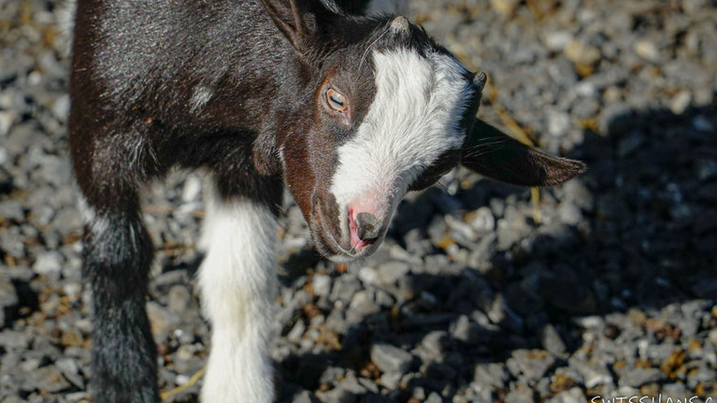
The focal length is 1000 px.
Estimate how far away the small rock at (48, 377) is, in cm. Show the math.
Opposite edges: (32, 383), (70, 383)
Physical span ≈ 16.1 cm
Span in the image = 70 − 32 = 38 px
Depth = focal length × physical span / span in the image = 1000 × 16.1 / 38 = 423.7 cm
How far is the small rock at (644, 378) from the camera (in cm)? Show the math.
Opposite edges: (619, 383), (660, 371)
Physical span ≈ 19.2 cm
Span in the image = √((660 − 619)² + (383 − 371)²) = 43 px
Depth = focal length × physical span / span in the image = 1000 × 19.2 / 43 = 446.5 cm
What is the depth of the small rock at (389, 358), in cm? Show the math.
Opposite edges: (370, 350), (411, 366)
Physical span ≈ 19.7 cm
Span in the image = √((411 − 370)² + (366 − 350)²) = 44 px
Depth = focal length × physical span / span in the image = 1000 × 19.7 / 44 = 447.7 cm
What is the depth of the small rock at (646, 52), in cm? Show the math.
Opposite edges: (634, 43), (659, 58)
Physical span ≈ 18.5 cm
Span in the image = √((659 − 634)² + (58 − 43)²) = 29 px
Depth = focal length × physical span / span in the image = 1000 × 18.5 / 29 = 637.9 cm
